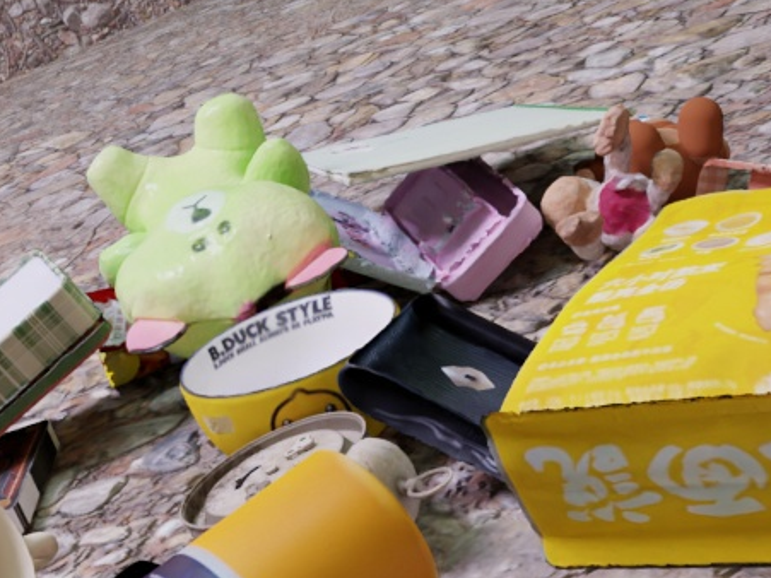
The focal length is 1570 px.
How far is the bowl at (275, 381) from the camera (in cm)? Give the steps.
Endpoints: (180, 392), (398, 310)
True size ≈ 11.9 cm
Size in the image = √((398 - 180)² + (392 - 310)²) = 233 px
Depth = focal length × true size / size in the image = 1570 × 11.9 / 233 = 80.2 cm
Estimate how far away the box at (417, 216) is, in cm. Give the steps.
Endpoints: (347, 263), (541, 218)
True size ≈ 12.9 cm
Size in the image = √((541 - 347)² + (263 - 218)²) = 199 px
Depth = focal length × true size / size in the image = 1570 × 12.9 / 199 = 101.8 cm
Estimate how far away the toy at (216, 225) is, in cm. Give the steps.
Endpoints: (100, 273), (310, 176)
True size ≈ 13.8 cm
Size in the image = √((310 - 100)² + (273 - 176)²) = 231 px
Depth = focal length × true size / size in the image = 1570 × 13.8 / 231 = 93.8 cm
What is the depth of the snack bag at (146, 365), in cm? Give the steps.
Endpoints: (109, 386), (359, 277)
True size ≈ 18.1 cm
Size in the image = √((359 - 109)² + (386 - 277)²) = 273 px
Depth = focal length × true size / size in the image = 1570 × 18.1 / 273 = 104.1 cm
